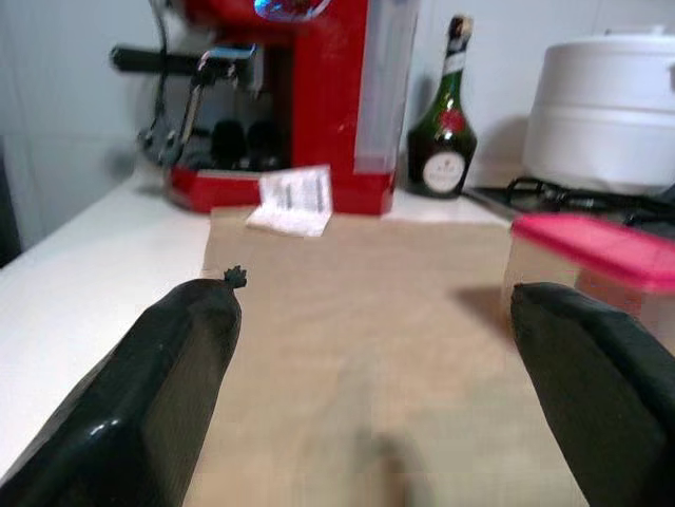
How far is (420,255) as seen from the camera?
384 millimetres

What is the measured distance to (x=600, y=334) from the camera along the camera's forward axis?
7.0 centimetres

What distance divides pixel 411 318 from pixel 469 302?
53 millimetres

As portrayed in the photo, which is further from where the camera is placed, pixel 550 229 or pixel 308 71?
pixel 308 71

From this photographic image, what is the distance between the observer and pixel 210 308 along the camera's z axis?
8.4 centimetres

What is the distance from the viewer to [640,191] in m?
0.523

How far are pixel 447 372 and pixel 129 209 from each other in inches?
14.91

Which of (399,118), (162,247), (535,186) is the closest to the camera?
(162,247)

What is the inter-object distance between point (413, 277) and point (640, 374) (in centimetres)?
27.3

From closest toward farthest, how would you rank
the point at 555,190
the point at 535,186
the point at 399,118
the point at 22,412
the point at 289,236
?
the point at 22,412, the point at 289,236, the point at 399,118, the point at 555,190, the point at 535,186

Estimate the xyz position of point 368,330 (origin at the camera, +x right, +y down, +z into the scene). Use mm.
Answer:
(16, 45, 251)

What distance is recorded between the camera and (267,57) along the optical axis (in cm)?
46.3

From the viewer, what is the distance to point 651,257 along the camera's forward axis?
0.203 meters

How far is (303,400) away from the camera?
188mm

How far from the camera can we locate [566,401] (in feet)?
0.260

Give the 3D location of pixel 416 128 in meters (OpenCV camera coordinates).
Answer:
(0.105, -0.176, 0.607)

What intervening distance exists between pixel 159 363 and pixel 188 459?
21 millimetres

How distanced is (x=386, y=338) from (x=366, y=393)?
0.171ft

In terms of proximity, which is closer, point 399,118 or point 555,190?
point 399,118

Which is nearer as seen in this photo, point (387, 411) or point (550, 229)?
point (387, 411)

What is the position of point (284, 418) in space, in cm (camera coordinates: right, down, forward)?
(-2.4, 6.8, 17.6)

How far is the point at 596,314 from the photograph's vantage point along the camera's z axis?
74 mm
